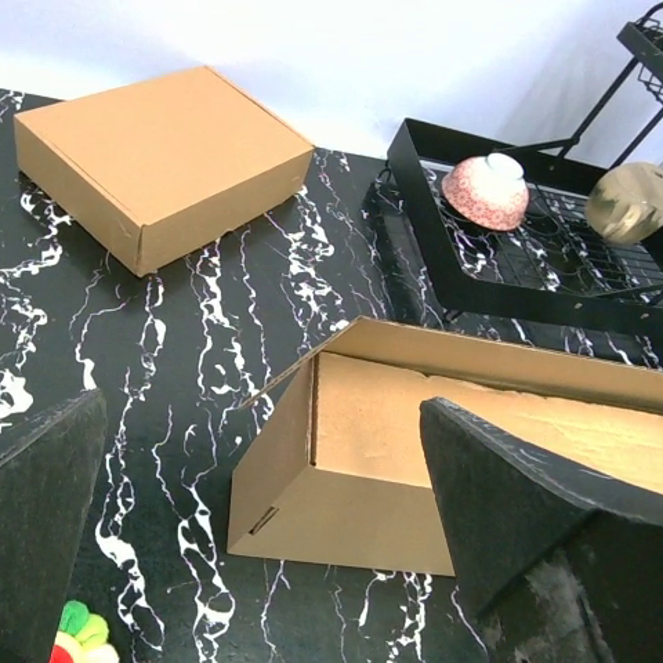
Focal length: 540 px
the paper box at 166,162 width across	278 mm.
